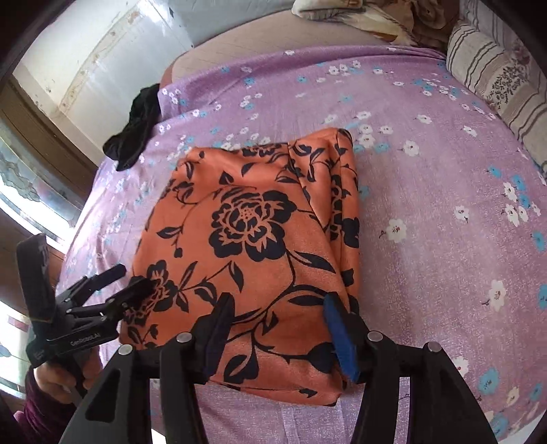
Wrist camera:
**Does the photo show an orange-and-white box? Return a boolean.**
false

**The spot at (323, 282) or the bed at (444, 191): which one is farther away from the camera?**
the bed at (444, 191)

